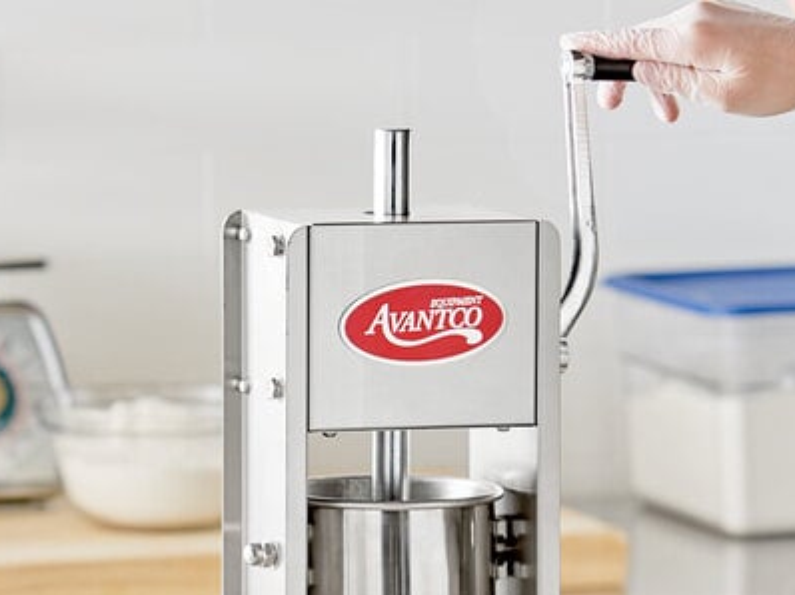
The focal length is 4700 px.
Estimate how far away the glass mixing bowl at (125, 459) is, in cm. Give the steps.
Edges: (54, 455), (222, 455)
True size ≈ 18.6 cm
Size in the image = 222 − 54 = 168 px
Depth = focal length × true size / size in the image = 4700 × 18.6 / 168 = 520.4 cm
